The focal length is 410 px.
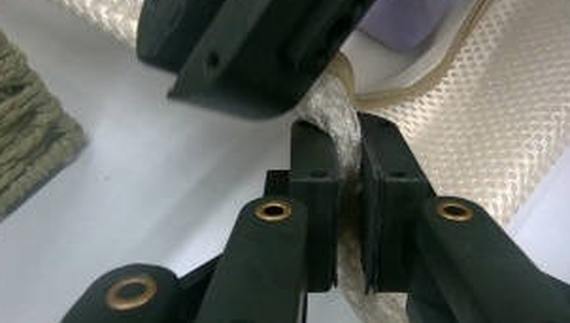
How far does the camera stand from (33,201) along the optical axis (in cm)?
14.4

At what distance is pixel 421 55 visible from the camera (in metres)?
0.168

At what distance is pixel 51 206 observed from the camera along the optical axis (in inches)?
5.62

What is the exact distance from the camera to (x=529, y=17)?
0.156 m

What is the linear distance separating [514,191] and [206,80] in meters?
0.097

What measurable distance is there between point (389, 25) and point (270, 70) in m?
0.115

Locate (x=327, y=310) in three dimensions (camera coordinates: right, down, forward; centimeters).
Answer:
(1.3, 4.4, 12.0)

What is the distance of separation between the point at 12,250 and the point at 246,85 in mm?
110

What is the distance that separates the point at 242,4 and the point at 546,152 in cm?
10.8

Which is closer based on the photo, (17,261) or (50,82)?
(17,261)

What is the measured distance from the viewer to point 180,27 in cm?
7.8

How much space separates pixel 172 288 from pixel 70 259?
96mm

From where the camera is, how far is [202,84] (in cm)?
6.9

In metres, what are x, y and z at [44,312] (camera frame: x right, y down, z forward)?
(-0.070, 0.044, 0.123)

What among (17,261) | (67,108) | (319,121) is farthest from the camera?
(67,108)

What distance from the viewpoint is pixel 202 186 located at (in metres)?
0.145

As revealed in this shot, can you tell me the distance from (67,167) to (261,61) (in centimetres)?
11.2

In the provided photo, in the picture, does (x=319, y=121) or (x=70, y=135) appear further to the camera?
(x=70, y=135)

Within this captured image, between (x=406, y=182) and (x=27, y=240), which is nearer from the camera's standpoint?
(x=406, y=182)

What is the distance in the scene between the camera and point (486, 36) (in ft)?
0.520

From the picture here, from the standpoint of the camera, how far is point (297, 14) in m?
0.065

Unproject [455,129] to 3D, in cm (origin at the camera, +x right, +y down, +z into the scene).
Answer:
(6.0, -1.1, 13.9)

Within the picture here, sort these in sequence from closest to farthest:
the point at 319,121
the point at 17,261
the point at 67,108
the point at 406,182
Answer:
the point at 406,182 < the point at 319,121 < the point at 17,261 < the point at 67,108
